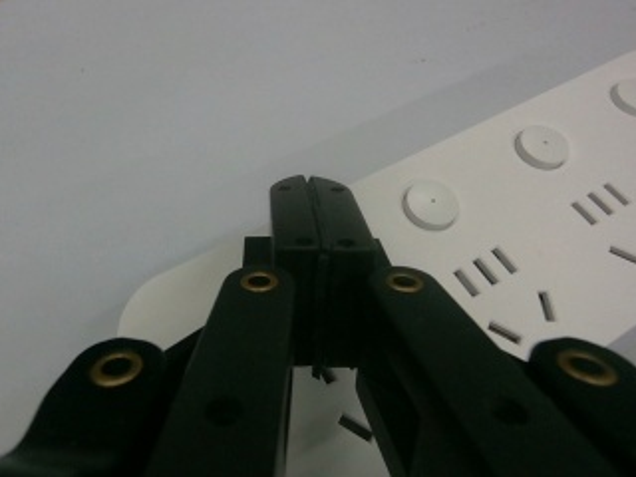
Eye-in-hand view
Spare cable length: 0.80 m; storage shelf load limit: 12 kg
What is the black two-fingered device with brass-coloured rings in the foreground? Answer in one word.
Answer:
Gripper
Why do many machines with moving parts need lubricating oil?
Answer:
Oil reduces friction and wear between the moving parts.
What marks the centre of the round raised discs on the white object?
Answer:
A tiny dark dot
how far the surface at (324, 301) from the power strip seen at (553, 217)
Use a full sentence.
Answer:
Going straight from the surface at (324, 301) to the power strip seen at (553, 217) covers 7.7 cm.
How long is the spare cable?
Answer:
0.80 m
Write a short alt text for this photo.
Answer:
Black gripper over a white power strip
